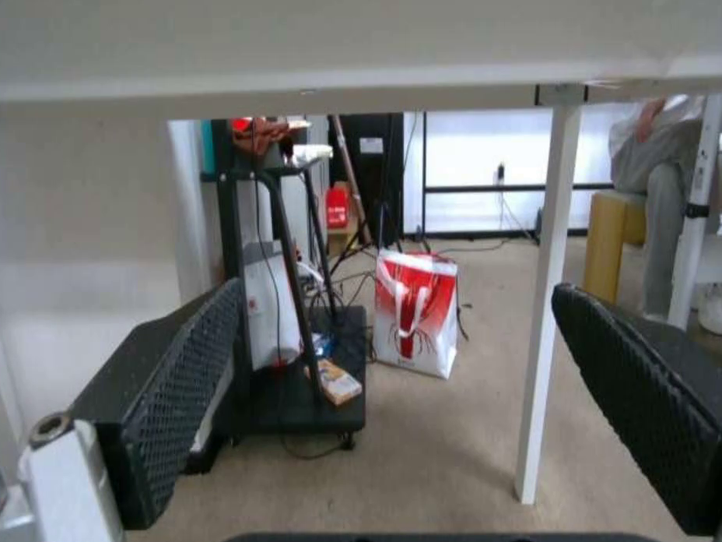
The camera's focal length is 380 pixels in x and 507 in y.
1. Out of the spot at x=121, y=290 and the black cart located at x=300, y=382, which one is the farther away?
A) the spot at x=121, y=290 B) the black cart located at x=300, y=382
B) the black cart located at x=300, y=382
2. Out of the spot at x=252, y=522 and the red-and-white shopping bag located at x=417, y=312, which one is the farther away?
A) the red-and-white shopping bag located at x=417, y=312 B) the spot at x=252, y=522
A) the red-and-white shopping bag located at x=417, y=312
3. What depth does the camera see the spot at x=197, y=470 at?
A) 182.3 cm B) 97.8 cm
B) 97.8 cm
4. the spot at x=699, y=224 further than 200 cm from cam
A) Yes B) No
B) No
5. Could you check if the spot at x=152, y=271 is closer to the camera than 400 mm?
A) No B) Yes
A) No
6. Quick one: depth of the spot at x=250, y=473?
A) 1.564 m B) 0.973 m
B) 0.973 m
